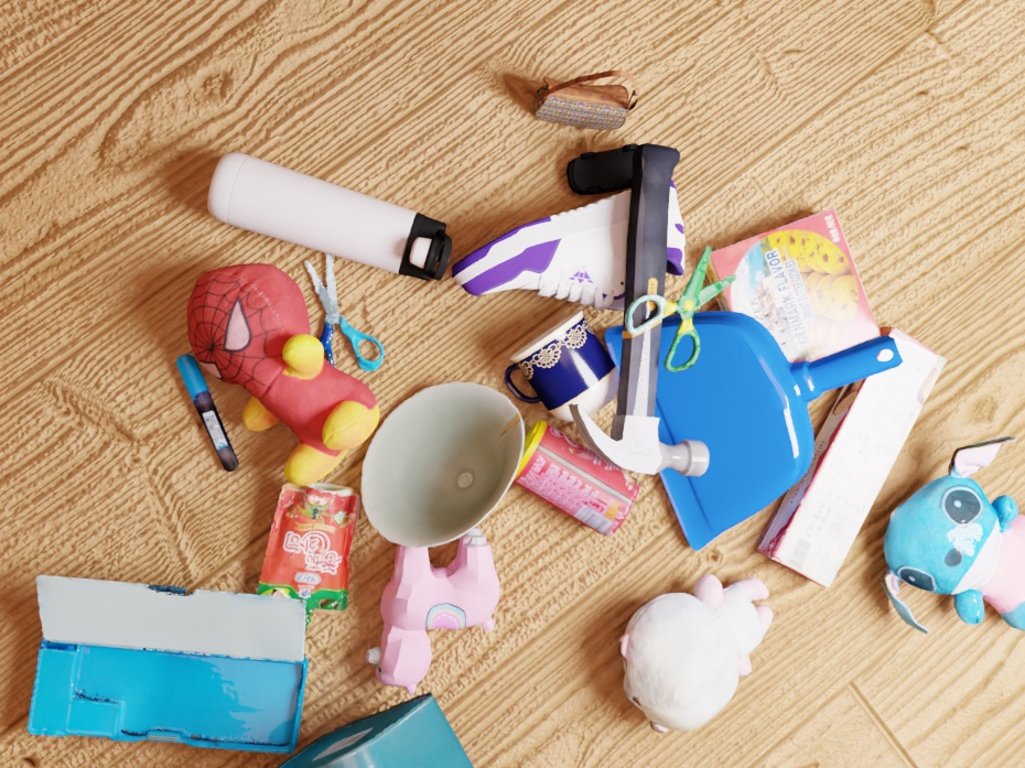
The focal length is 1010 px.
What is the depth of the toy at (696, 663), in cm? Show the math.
Opposite edges: (701, 576), (700, 726)
Actual span ≈ 14.9 cm
Span in pixels = sqrt((701 - 700)^2 + (726 - 576)^2) = 150 px
Depth = focal length * actual span / span in pixels = 1010 * 14.9 / 150 = 100.3 cm
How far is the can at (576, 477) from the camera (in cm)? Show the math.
Opposite edges: (524, 449), (629, 511)
Actual span ≈ 12.1 cm
Span in pixels = sqrt((629 - 524)^2 + (511 - 449)^2) = 122 px
Depth = focal length * actual span / span in pixels = 1010 * 12.1 / 122 = 100.2 cm
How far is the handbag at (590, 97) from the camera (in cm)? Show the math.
Opposite edges: (534, 101), (636, 101)
Actual span ≈ 9.6 cm
Span in pixels = 636 - 534 = 102 px
Depth = focal length * actual span / span in pixels = 1010 * 9.6 / 102 = 95.1 cm
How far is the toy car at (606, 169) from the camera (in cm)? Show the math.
Opposite edges: (567, 178), (633, 166)
Actual span ≈ 6.9 cm
Span in pixels = sqrt((633 - 567)^2 + (178 - 166)^2) = 67 px
Depth = focal length * actual span / span in pixels = 1010 * 6.9 / 67 = 104.0 cm
